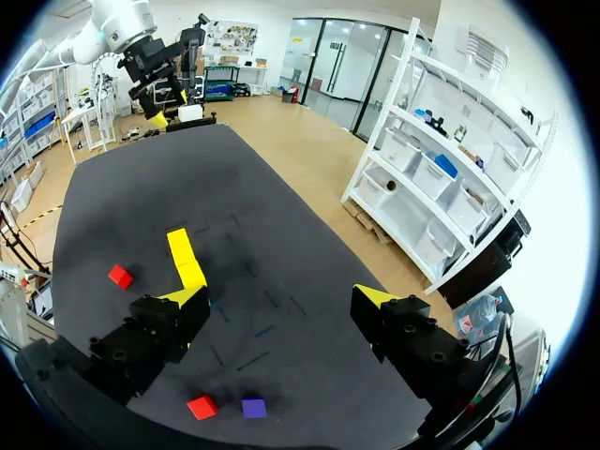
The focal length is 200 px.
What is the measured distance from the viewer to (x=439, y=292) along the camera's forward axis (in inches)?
49.35

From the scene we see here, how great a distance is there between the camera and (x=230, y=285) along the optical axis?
32.0 cm

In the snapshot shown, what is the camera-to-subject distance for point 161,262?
311mm

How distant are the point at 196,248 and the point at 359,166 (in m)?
1.44

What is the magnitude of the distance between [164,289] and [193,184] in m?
0.29

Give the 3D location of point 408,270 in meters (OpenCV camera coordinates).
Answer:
(0.988, 0.426, 1.368)

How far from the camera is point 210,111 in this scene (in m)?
2.60

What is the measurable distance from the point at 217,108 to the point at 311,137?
1.62 m

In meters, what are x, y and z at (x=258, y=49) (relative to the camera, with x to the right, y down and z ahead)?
(-0.531, -3.077, 2.588)

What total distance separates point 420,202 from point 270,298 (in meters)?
1.81

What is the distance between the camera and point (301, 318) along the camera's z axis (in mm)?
307

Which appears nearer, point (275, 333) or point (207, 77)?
point (275, 333)

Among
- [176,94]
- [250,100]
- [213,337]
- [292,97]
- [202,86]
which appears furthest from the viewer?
[292,97]

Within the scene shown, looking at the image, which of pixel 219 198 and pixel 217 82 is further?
pixel 217 82

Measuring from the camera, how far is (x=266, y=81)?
3.33m

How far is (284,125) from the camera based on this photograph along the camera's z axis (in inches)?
105.16

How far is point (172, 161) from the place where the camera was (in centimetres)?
51.6

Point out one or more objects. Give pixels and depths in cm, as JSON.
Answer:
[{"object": "wall", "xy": [186, 259], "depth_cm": 24.0}]
